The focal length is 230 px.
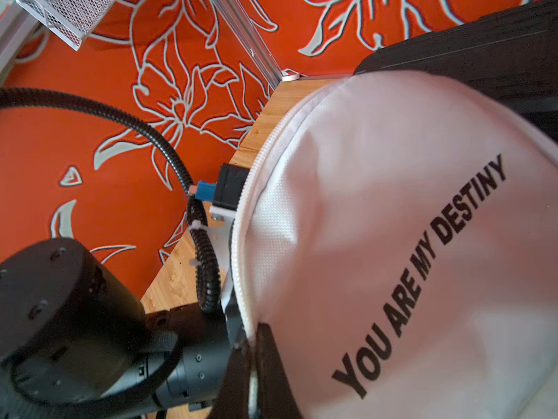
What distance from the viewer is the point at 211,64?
543 millimetres

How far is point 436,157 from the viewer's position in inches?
5.87

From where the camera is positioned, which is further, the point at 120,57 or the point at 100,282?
the point at 120,57

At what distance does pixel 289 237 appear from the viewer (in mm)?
107

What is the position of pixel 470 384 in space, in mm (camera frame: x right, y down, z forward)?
(101, 87, 139)

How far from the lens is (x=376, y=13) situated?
38.4 centimetres

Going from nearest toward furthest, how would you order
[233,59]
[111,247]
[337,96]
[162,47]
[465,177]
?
[337,96], [465,177], [162,47], [111,247], [233,59]

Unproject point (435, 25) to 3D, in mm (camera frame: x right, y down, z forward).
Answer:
(223, -248, 356)

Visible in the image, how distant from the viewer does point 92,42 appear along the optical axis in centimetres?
39.2

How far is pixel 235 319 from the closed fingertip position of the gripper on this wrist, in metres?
0.025

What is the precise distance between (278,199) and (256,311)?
0.045m

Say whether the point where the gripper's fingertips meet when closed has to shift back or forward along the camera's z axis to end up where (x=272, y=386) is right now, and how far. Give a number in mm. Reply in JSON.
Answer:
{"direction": "back", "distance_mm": 30}

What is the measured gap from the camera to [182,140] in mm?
555

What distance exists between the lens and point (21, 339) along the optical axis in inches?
3.22

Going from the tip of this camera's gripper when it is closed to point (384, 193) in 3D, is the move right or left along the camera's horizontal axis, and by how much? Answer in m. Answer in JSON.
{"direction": "right", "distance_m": 0.067}

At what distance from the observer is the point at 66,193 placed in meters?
0.435

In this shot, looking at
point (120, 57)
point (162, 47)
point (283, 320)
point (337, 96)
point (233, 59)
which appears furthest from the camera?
point (233, 59)

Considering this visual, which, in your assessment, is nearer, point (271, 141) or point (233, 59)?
point (271, 141)

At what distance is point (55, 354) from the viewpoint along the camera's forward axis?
0.088 m

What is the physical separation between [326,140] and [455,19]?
368 mm

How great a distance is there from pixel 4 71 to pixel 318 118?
0.527 meters

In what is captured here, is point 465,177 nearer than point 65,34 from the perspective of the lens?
Yes

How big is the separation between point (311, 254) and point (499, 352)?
0.129 metres

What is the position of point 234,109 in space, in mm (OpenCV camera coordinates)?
(-123, -256, 621)

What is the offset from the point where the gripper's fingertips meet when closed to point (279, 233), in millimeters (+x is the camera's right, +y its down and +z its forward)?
(11, -38, 10)

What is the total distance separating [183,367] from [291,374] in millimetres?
76

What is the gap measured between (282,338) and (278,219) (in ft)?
0.150
